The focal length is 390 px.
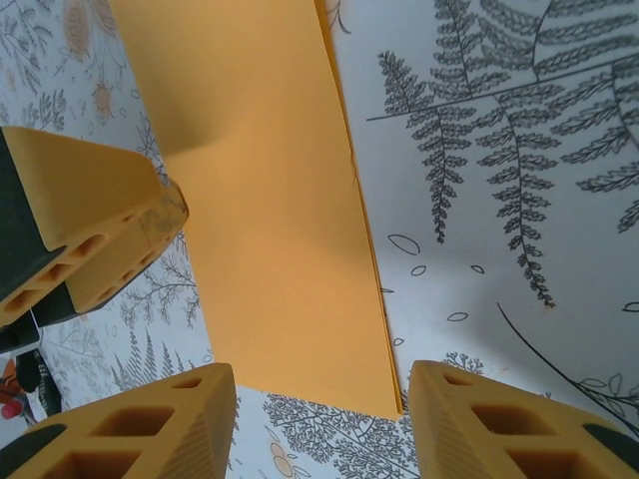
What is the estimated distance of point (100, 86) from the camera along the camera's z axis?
0.19 meters

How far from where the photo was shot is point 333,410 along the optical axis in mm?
143

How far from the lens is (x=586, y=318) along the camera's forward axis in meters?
0.08

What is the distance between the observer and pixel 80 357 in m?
0.33

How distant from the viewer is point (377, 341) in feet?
0.40

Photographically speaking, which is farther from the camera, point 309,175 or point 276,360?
point 276,360

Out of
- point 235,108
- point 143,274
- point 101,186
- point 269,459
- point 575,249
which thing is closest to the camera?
point 575,249

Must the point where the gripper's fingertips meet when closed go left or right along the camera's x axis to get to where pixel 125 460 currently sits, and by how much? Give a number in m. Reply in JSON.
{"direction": "left", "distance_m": 0.030}

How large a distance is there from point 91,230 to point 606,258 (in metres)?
0.13

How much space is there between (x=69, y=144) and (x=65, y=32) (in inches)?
5.38

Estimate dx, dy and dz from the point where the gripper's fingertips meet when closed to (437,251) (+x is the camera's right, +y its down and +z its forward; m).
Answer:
(0.030, -0.031, 0.008)

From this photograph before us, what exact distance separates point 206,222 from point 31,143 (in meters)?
0.07

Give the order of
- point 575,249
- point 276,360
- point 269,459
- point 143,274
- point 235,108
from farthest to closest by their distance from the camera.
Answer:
point 143,274
point 269,459
point 276,360
point 235,108
point 575,249

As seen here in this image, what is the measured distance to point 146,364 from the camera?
0.796 ft

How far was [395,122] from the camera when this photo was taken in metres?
0.10

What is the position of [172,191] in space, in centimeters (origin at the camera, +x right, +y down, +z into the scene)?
(-6.4, -2.0, 16.8)

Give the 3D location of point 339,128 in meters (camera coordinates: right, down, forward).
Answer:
(0.005, -0.031, 0.111)

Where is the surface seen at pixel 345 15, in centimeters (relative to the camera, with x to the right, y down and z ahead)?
(0.7, -5.8, 10.1)

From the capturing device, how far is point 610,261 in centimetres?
7.8

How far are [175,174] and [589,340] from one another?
6.11 inches

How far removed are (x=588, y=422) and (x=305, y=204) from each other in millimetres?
89

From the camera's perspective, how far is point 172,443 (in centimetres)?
6.0

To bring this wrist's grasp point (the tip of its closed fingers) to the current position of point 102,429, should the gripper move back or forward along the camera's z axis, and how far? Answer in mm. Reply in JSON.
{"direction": "back", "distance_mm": 28}

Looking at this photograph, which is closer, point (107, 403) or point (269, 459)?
point (107, 403)

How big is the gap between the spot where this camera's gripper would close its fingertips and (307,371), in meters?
0.06

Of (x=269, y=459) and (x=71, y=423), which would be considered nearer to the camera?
(x=71, y=423)

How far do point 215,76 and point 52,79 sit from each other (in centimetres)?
15.3
